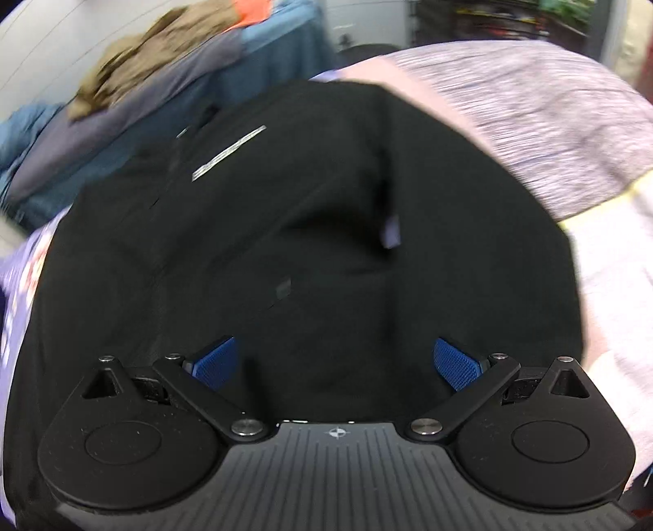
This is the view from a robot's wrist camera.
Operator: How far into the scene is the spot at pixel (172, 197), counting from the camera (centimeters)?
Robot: Somewhere near 29.6 centimeters.
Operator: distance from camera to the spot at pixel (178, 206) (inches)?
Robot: That's 11.2 inches.
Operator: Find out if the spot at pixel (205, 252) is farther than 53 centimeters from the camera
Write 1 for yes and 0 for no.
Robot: 0
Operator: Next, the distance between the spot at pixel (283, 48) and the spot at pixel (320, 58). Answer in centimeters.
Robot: Just about 14.5 centimeters.
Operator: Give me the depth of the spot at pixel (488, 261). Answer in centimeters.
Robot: It's 20.2 centimeters away.
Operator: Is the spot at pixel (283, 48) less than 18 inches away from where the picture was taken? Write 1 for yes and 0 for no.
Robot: 0
